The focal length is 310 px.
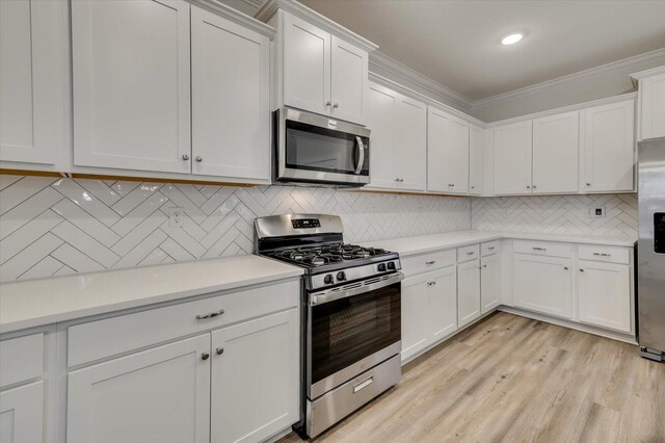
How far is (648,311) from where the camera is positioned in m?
2.54

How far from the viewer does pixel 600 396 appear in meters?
2.05

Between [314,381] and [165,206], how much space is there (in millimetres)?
1283

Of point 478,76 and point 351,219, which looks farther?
point 478,76

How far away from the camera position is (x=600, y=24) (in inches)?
101

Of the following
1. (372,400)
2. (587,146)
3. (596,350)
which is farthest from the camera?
(587,146)

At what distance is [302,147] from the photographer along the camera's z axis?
1.95 metres

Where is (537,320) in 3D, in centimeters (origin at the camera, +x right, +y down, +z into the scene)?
(223, 108, 339)

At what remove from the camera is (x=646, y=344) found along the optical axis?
100 inches

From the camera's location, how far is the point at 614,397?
2.04 metres

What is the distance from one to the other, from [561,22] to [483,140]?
1.54 metres

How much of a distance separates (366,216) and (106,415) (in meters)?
2.27

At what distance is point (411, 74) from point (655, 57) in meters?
2.31

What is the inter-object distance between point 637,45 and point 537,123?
38.1 inches

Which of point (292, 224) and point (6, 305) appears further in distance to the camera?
point (292, 224)

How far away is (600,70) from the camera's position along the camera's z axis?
3.37m

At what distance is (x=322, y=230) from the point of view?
247 centimetres

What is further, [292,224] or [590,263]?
[590,263]

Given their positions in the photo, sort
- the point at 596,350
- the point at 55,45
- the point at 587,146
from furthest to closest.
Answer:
the point at 587,146, the point at 596,350, the point at 55,45

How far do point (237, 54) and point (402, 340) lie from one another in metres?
2.17

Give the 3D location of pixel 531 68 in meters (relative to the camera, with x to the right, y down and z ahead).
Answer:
(2.14, -1.64, 3.35)

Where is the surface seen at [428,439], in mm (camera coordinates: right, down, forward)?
(524, 1187, 1700)

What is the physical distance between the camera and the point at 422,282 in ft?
8.13
